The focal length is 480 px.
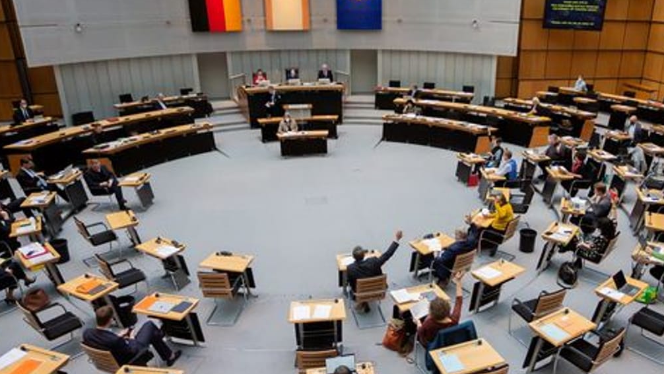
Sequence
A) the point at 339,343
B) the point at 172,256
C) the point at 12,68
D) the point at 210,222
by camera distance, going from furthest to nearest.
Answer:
the point at 12,68 > the point at 210,222 > the point at 172,256 > the point at 339,343

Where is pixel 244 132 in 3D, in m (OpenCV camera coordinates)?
(-3.35, -2.08, 18.46)

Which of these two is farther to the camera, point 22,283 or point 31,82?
point 31,82

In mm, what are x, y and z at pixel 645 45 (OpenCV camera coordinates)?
(13112, -5875, 20016)

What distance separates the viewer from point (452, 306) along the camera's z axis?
25.0 feet

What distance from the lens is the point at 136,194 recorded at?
1223cm

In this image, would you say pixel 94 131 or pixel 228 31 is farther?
pixel 228 31

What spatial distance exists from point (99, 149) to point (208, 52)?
28.5 ft

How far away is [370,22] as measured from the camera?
69.5 ft

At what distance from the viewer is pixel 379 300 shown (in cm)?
741

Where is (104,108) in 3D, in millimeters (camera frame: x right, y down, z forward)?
(-8989, -3110, 19124)

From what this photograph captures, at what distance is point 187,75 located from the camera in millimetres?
21155

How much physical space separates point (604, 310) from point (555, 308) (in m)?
0.67

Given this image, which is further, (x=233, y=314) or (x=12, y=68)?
(x=12, y=68)

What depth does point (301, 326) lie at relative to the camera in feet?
20.7

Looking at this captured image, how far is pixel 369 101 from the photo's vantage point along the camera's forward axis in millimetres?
21644

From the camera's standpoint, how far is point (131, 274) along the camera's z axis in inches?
315

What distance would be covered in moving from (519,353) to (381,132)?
1232cm

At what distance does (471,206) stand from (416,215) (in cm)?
150

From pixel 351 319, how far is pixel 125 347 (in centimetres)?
322

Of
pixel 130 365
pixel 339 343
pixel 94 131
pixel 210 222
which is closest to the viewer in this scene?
pixel 130 365

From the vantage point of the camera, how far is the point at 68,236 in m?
10.3

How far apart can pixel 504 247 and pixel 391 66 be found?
1426 cm
